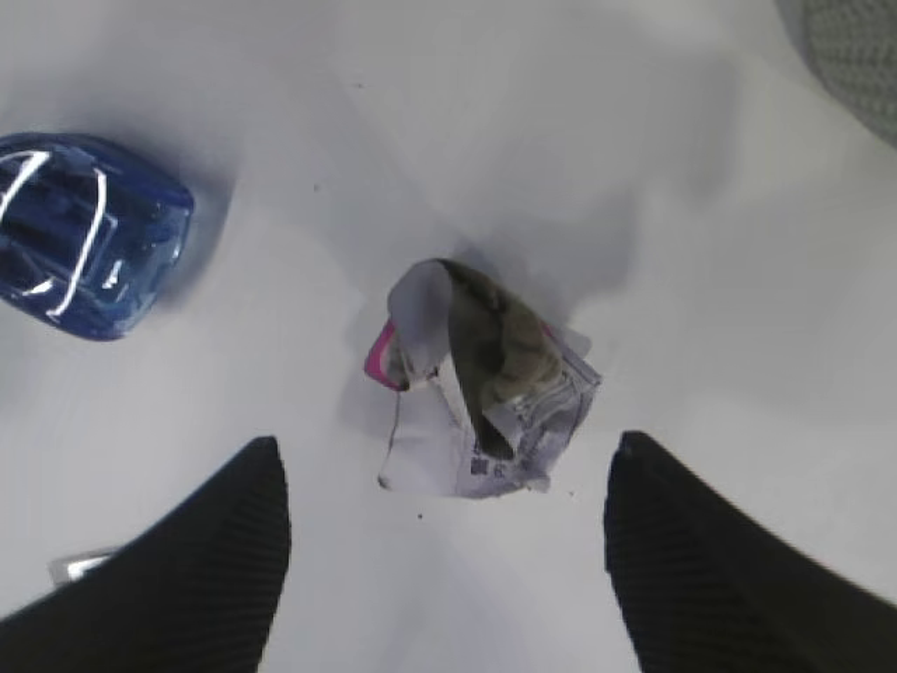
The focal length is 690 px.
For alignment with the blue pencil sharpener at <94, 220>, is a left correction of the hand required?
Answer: yes
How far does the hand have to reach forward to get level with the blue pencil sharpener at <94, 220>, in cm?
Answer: 3.4 centimetres from the fingertips.
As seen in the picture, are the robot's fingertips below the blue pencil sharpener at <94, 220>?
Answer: Yes.
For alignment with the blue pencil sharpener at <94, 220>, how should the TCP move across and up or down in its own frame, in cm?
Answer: You'd move 6.8 centimetres left and 3.3 centimetres up.
